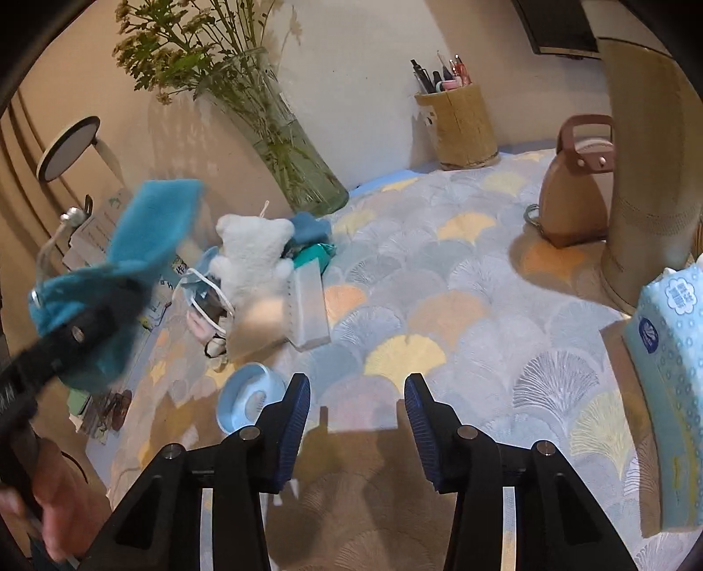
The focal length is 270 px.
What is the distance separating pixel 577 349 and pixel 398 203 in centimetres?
26.0

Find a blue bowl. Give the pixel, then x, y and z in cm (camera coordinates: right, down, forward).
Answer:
(246,400), at (-9.5, 7.9, 21.7)

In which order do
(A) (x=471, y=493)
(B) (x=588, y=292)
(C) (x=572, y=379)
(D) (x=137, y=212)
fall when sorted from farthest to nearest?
1. (B) (x=588, y=292)
2. (C) (x=572, y=379)
3. (D) (x=137, y=212)
4. (A) (x=471, y=493)

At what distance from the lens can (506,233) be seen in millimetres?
205

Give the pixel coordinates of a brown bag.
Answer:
(571, 196)

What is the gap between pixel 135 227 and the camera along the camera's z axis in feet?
0.308

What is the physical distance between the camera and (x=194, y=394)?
26.1 centimetres

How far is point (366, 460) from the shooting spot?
146mm

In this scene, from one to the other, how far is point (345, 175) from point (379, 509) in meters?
0.452

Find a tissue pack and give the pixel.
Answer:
[671, 372]

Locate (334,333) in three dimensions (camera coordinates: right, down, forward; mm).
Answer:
(-17, 18, 226)

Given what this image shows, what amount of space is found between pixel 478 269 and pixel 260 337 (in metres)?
0.193

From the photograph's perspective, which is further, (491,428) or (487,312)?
(487,312)

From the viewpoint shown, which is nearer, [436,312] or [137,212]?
[137,212]

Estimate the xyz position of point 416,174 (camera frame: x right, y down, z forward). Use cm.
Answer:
(9.5, -20.9, 37.0)

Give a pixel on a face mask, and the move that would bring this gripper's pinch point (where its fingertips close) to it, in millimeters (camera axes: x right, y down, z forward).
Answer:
(195,279), offset (-171, -71, 125)

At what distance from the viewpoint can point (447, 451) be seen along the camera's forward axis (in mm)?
71

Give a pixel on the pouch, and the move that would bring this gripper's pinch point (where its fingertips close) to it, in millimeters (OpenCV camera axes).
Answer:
(148, 229), offset (-99, -75, -32)

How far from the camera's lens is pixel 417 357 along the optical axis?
0.177 meters

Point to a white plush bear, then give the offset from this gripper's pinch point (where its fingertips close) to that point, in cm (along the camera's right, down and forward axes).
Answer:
[252, 259], offset (-9.4, -8.3, 10.3)

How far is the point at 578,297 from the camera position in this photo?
0.139 metres

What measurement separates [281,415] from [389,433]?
3.23 inches

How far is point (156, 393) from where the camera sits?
30.4 centimetres
